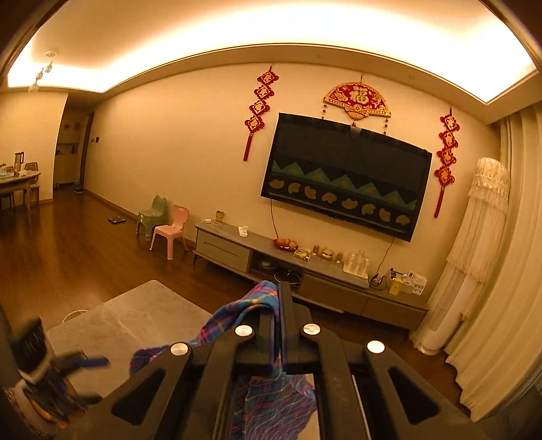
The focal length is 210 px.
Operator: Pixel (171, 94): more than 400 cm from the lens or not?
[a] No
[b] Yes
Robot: a
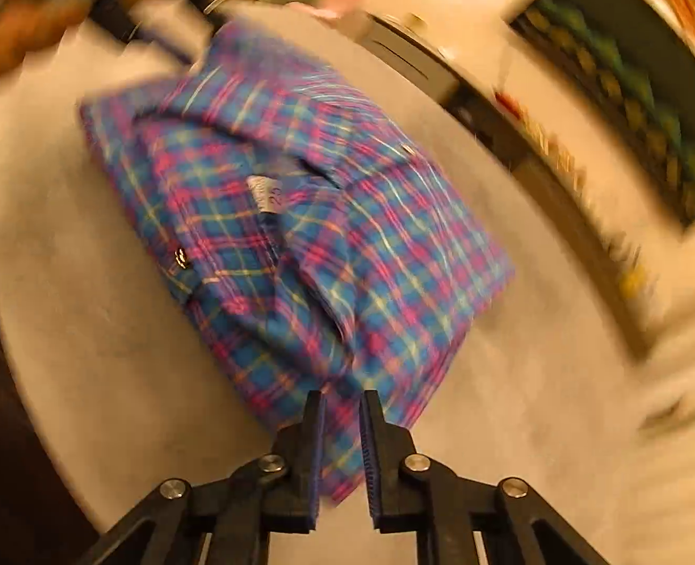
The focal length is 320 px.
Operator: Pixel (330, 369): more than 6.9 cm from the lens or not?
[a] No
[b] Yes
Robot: b
